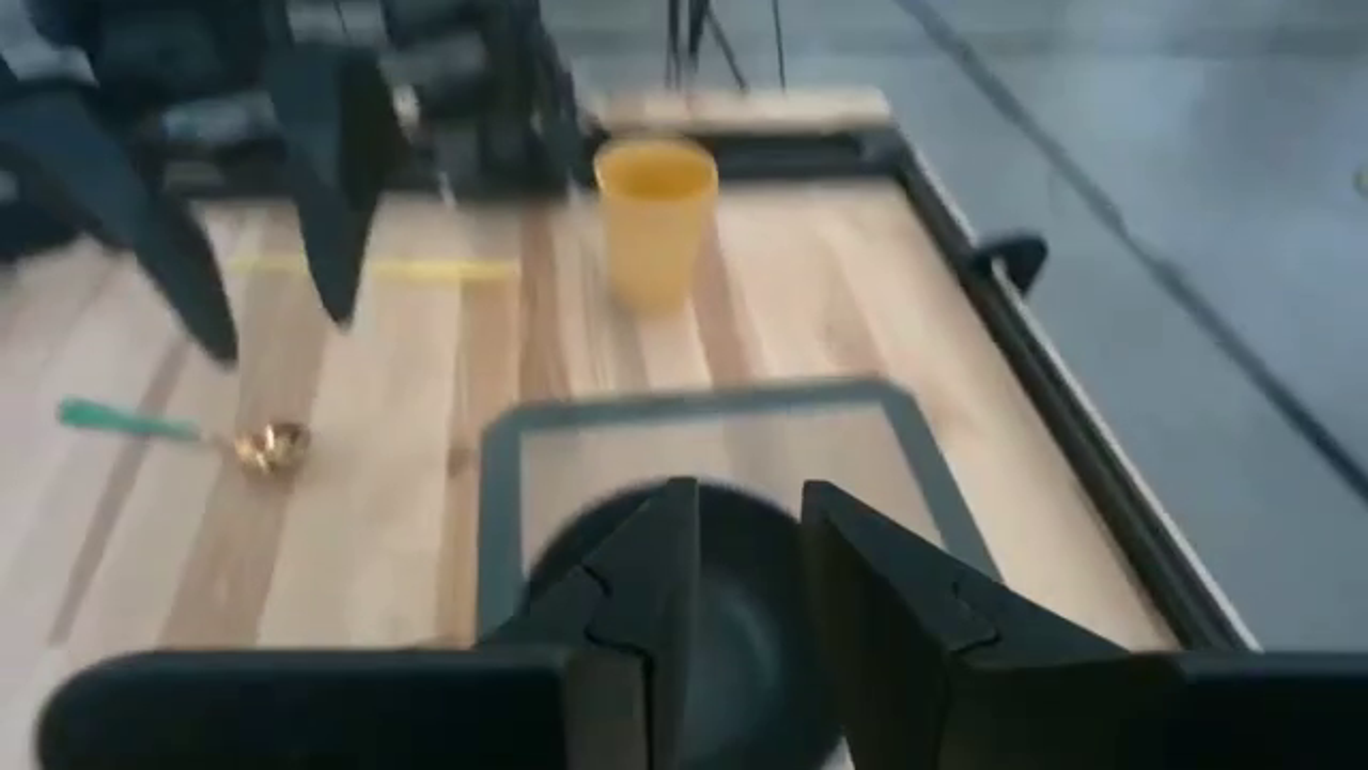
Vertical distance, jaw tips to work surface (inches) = 10.2
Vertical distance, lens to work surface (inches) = 13.9
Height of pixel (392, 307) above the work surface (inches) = 0.0
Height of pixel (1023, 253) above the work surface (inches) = 1.1
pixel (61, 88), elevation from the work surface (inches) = 10.0
